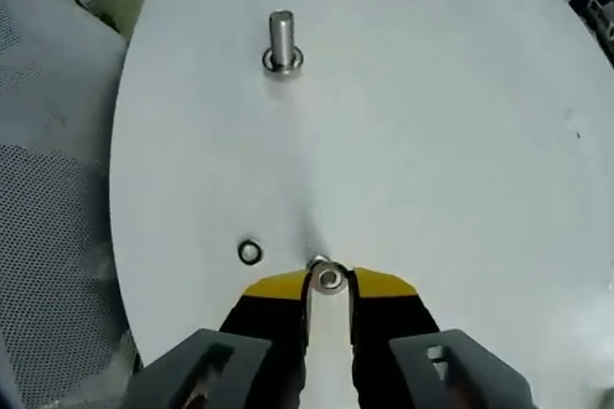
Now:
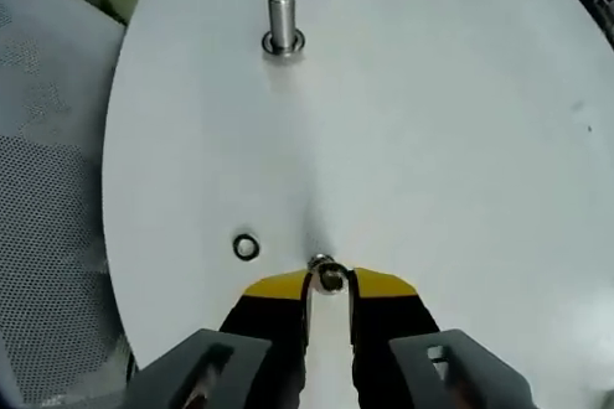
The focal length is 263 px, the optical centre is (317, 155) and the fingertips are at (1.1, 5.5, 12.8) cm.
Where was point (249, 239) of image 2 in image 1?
[252, 245]
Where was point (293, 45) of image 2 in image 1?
[292, 62]
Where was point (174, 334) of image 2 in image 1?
[179, 335]
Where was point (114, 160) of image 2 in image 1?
[121, 170]
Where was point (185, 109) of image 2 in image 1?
[189, 122]
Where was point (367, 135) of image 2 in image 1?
[362, 146]
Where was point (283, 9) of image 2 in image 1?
[283, 29]
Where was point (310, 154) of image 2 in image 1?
[308, 164]
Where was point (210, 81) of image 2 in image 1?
[212, 95]
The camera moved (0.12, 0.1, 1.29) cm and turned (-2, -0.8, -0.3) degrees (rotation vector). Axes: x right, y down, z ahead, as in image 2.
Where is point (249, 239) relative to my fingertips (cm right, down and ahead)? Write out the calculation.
Same point in image 1: (252, 245)
Lens distortion: small
With the camera's turn undone = (252, 245) rotated by (2, 0.8, 0.3) degrees = (256, 234)
Disparity in x = 256 - 249 = 7 px, too small to triangulate
Depth ~ 17.0 cm
Right of the camera ~ -4.7 cm
Down from the camera ~ 5.8 cm
From the fingertips = (right, down, depth) - fingertips = (-4.7, 5.8, 17.0) - (1.1, 5.5, 12.8) = (-5.8, 0.3, 4.2) cm
Would closing now pinch that exact spot? no
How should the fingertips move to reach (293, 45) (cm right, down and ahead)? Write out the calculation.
Same point in image 1: (292, 62)
Lens distortion: small
With the camera's turn undone = (292, 62) rotated by (2, 0.8, 0.3) degrees = (296, 52)
Disparity in y = 52 - 45 = 7 px, too small to triangulate
Depth ~ 20.5 cm
Right of the camera ~ -2.0 cm
Down from the camera ~ -9.2 cm
From the fingertips = (right, down, depth) - fingertips = (-2.0, -9.2, 20.5) - (1.1, 5.5, 12.8) = (-3.1, -14.7, 7.7) cm
Would closing now pinch that exact spot? no
